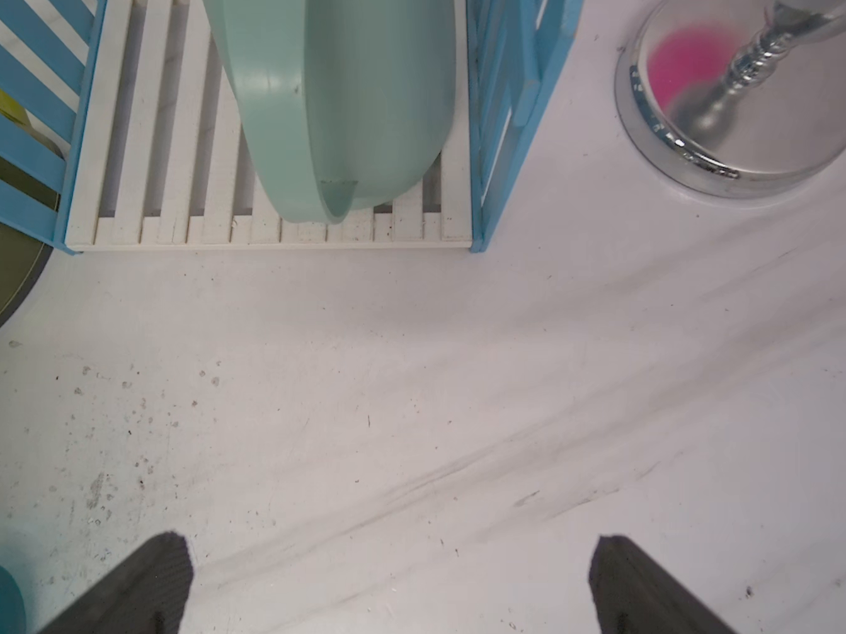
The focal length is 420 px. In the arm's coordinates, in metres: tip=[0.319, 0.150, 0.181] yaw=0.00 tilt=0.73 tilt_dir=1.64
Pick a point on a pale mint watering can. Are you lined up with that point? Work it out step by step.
Pale mint watering can: at (329, 12)
Going straight down, the gripper lands at: (414, 485)
Gap right in the picture ~ -0.025 m
Gap up in the picture ~ 0.157 m
Picture right, in the arm's axes = (cos(yaw), sin(yaw)) = (cos(0.00), sin(0.00)) = (1.000, 0.000)
Picture up, in the arm's axes = (-sin(yaw), cos(yaw)) = (0.000, 1.000)
Move = gap right * picture right + gap up * picture up = -0.025 * (1.000, 0.000) + 0.157 * (0.000, 1.000) = (-0.025, 0.157) m
New position = tip + move = (0.319, 0.150) + (-0.025, 0.157) = (0.294, 0.307) m
Length of the move = sqrt((-0.025)**2 + 0.157**2) = 0.159 m
Lined up (within 0.02 m)? 0.159 >= 0.02, so no
